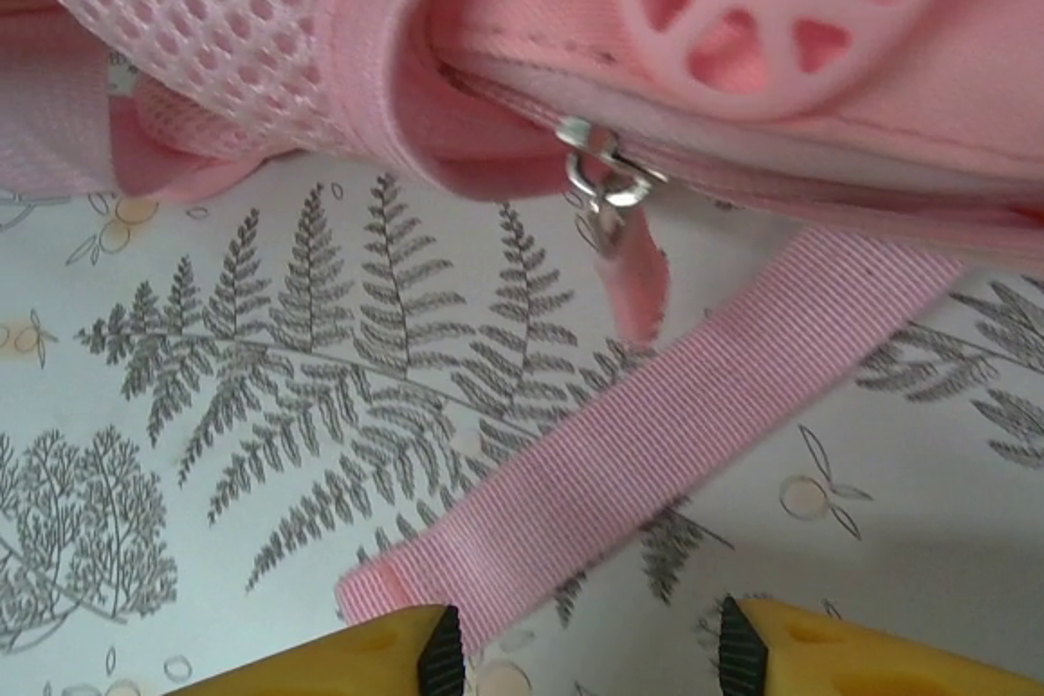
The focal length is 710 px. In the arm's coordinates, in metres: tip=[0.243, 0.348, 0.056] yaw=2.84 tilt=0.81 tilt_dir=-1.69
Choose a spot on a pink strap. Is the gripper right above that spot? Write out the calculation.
Pink strap: pixel (668, 440)
Spot straight below the gripper: (631, 633)
Error right in the picture ~ 0.009 m
Error up in the picture ~ 0.036 m
Picture right, in the arm's axes = (cos(yaw), sin(yaw)) = (cos(2.84), sin(2.84)) = (-0.955, 0.297)
Picture up, in the arm's axes = (-sin(yaw), cos(yaw)) = (-0.297, -0.955)
Move = error right * picture right + error up * picture up = 0.009 * (-0.955, 0.297) + 0.036 * (-0.297, -0.955) = (-0.019, -0.032) m
New position = tip + move = (0.243, 0.348) + (-0.019, -0.032) = (0.224, 0.316) m
Length of the move = sqrt((-0.019)**2 + (-0.032)**2) = 0.037 m
Lined up (within 0.02 m)? 0.037 >= 0.02, so no
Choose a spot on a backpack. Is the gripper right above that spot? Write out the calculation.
Backpack: pixel (1010, 98)
Spot straight below the gripper: (631, 633)
Error right in the picture ~ 0.050 m
Error up in the picture ~ 0.050 m
Picture right, in the arm's axes = (cos(yaw), sin(yaw)) = (cos(2.84), sin(2.84)) = (-0.955, 0.297)
Picture up, in the arm's axes = (-sin(yaw), cos(yaw)) = (-0.297, -0.955)
Move = error right * picture right + error up * picture up = 0.050 * (-0.955, 0.297) + 0.050 * (-0.297, -0.955) = (-0.063, -0.033) m
New position = tip + move = (0.243, 0.348) + (-0.063, -0.033) = (0.180, 0.315) m
Length of the move = sqrt((-0.063)**2 + (-0.033)**2) = 0.071 m
Lined up (within 0.02 m)? 0.071 >= 0.02, so no
